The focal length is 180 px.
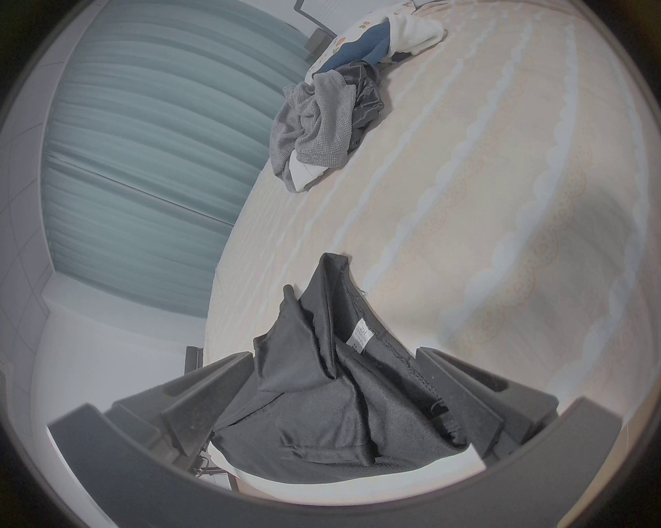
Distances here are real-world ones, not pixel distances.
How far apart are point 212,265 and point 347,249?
203.9 centimetres

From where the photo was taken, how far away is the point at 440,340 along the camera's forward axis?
0.100 metres

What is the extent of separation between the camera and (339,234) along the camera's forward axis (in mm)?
214

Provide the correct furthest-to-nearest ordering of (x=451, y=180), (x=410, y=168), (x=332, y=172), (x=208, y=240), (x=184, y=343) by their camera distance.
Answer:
(x=184, y=343) → (x=208, y=240) → (x=332, y=172) → (x=410, y=168) → (x=451, y=180)

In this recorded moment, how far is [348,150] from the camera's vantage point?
24.6cm

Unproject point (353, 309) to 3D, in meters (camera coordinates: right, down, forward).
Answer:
(0.021, 0.042, 0.162)

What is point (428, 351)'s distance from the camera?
7.9cm

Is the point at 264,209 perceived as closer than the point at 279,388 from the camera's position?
No

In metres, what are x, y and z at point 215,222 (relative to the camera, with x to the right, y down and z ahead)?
(-1.081, -0.394, 1.485)

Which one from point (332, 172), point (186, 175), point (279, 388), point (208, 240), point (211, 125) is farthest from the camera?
point (208, 240)

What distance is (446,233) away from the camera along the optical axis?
4.59 inches

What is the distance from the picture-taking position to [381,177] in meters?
0.186

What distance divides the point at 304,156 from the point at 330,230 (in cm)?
13.2

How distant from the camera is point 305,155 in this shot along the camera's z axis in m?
0.249

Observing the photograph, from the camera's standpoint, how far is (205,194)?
4.234ft

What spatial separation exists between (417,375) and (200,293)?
2503 millimetres

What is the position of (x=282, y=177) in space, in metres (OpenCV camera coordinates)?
(-0.118, -0.213, 0.403)

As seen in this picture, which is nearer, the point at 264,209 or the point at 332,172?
the point at 332,172

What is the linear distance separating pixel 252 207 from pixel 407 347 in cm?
89.4

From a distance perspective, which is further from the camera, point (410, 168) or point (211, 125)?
point (211, 125)

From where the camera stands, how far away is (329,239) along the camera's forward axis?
22.7 cm

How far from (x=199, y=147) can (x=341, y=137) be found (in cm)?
151.0

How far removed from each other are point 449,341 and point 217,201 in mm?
1779
